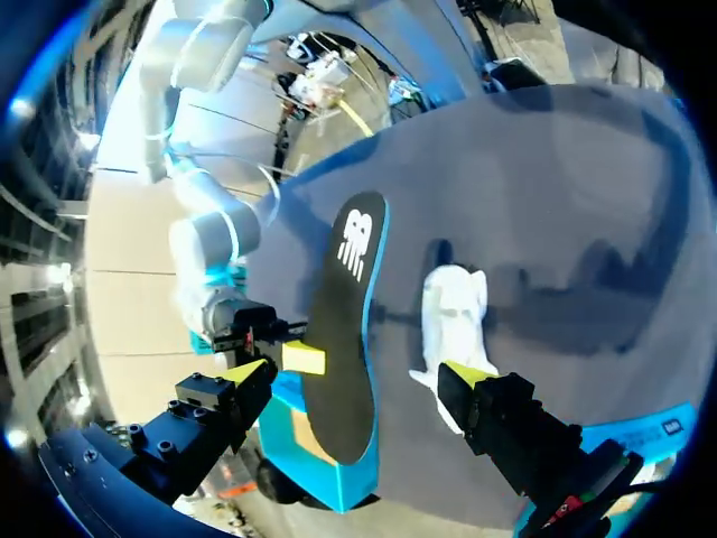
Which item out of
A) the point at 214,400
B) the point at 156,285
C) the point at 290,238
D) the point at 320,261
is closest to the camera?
the point at 214,400

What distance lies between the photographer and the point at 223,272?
0.367 metres

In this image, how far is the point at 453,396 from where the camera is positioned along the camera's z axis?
0.283ft

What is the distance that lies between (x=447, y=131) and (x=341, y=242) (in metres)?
0.386

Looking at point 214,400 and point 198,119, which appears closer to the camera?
point 214,400

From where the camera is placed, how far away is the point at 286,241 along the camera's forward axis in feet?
2.425

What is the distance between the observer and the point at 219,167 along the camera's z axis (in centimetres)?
175.2

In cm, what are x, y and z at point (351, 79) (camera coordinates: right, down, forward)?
(-5.0, -185.4, 168.0)

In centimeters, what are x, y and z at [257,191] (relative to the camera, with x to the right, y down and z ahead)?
(-98.3, -82.7, 209.9)

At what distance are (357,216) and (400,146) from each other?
376 mm

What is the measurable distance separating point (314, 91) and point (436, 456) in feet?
8.447

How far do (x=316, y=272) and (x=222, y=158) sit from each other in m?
1.939

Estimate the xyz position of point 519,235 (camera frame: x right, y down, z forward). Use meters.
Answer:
(0.267, -0.063, 0.318)

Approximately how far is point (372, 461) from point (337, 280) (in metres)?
0.528

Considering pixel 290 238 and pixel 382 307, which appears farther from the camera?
pixel 290 238

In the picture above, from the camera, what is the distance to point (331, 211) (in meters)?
0.605

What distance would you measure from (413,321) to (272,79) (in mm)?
2886

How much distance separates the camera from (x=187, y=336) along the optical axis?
1662 mm

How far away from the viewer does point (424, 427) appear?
1.323 ft

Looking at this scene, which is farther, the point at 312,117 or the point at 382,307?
the point at 312,117

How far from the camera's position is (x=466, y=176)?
0.378 metres

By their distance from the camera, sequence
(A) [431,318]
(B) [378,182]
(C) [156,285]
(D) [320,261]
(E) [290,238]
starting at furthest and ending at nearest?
1. (C) [156,285]
2. (E) [290,238]
3. (D) [320,261]
4. (B) [378,182]
5. (A) [431,318]

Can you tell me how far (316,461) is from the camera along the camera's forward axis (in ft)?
1.907
